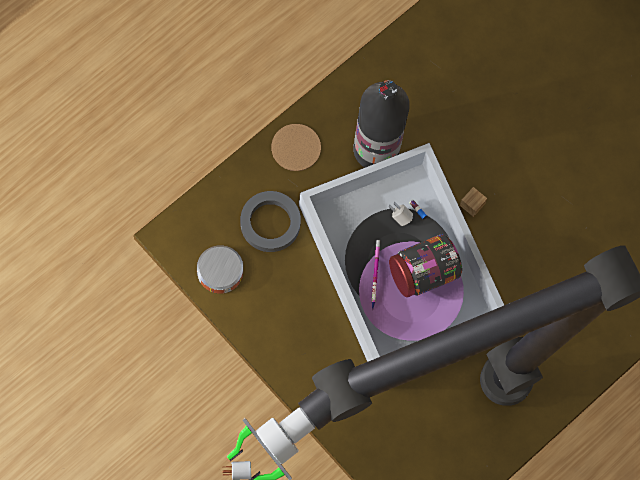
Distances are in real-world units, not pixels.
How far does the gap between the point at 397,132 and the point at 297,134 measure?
0.261 metres

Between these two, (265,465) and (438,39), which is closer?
(438,39)

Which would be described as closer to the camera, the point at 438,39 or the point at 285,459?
the point at 285,459

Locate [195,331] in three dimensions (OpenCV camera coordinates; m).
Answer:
(-0.272, 0.200, 4.062)

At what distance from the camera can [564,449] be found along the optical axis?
13.174 feet

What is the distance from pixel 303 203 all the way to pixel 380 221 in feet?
0.500

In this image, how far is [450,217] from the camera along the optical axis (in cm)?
346.2

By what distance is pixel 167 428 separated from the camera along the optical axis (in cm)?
399.7

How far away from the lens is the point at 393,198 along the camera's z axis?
3498 millimetres

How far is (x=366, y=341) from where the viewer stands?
10.961ft

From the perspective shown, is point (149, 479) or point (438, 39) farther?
point (149, 479)

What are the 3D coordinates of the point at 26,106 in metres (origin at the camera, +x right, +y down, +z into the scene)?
(-0.664, -0.302, 4.201)

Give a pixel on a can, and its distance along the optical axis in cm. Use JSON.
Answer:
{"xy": [220, 269], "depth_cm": 341.2}

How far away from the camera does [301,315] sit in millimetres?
3428

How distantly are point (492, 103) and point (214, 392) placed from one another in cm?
93.5

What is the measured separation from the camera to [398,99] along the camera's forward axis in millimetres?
3266

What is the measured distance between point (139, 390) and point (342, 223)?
778mm

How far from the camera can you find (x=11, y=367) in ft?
13.201
